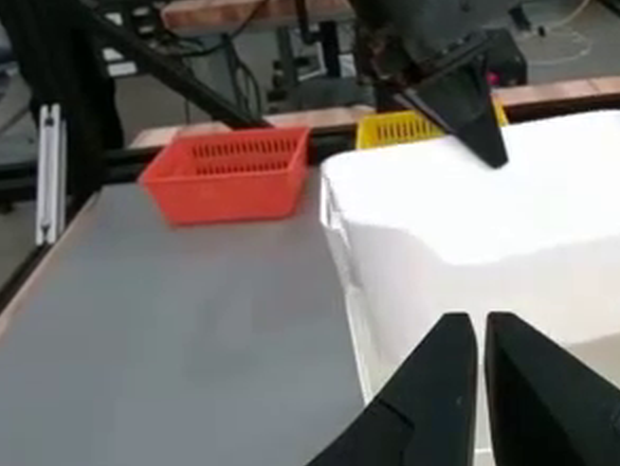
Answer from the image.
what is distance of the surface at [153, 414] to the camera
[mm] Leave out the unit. 487
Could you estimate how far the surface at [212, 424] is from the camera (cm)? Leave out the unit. 46.6
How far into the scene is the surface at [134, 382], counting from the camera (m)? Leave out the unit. 0.521
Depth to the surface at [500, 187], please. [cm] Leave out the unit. 39.7
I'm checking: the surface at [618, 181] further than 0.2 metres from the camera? yes
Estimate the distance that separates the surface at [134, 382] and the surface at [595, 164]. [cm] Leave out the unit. 35.2
